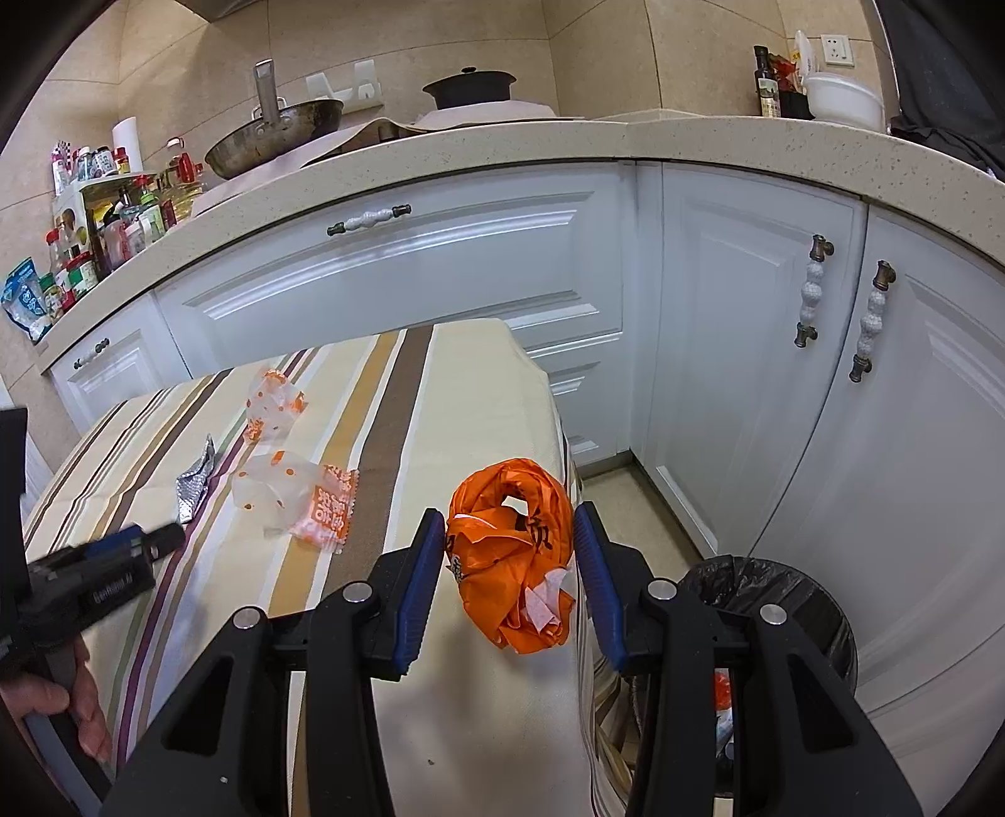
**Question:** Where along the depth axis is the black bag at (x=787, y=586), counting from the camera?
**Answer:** 326 millimeters.

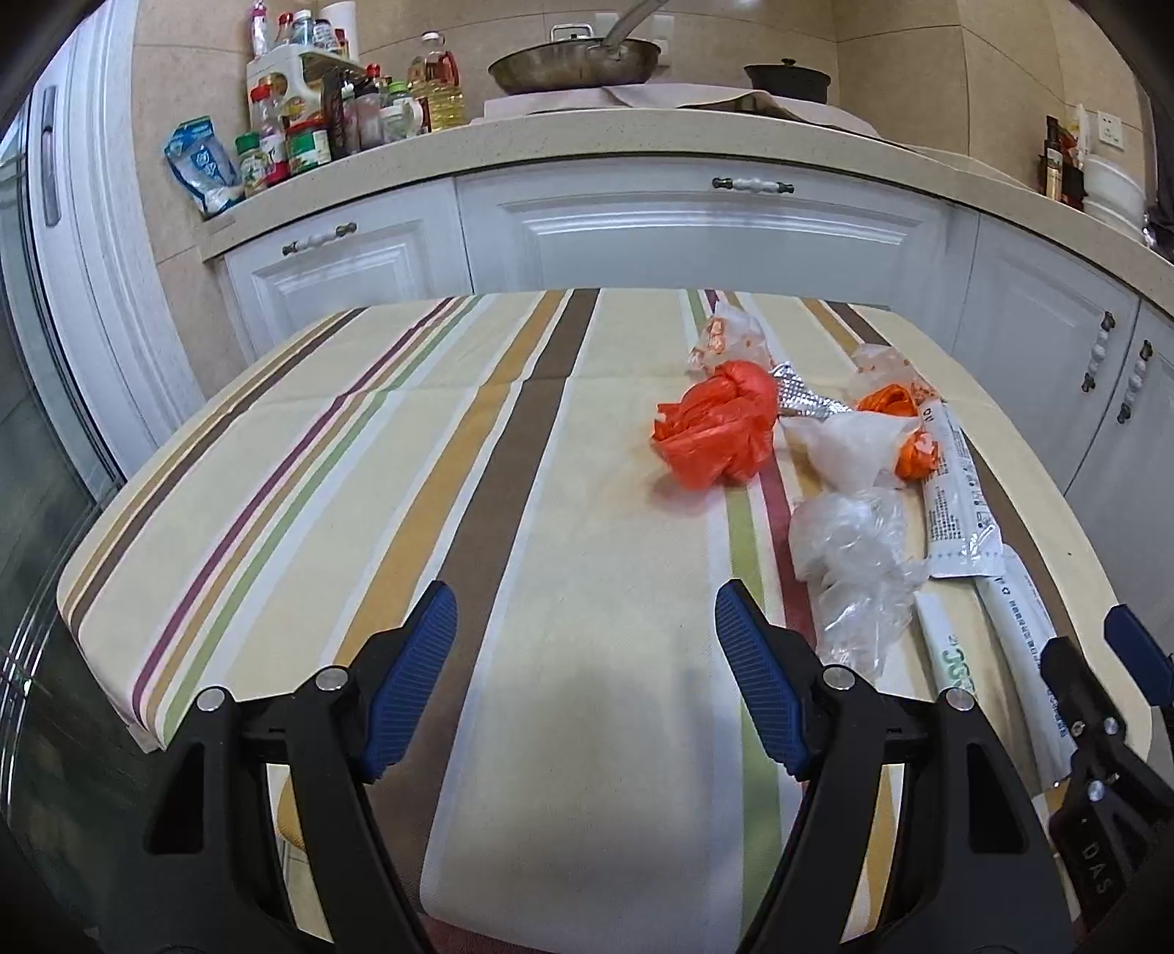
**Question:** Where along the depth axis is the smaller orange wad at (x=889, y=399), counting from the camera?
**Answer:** 212 millimeters.

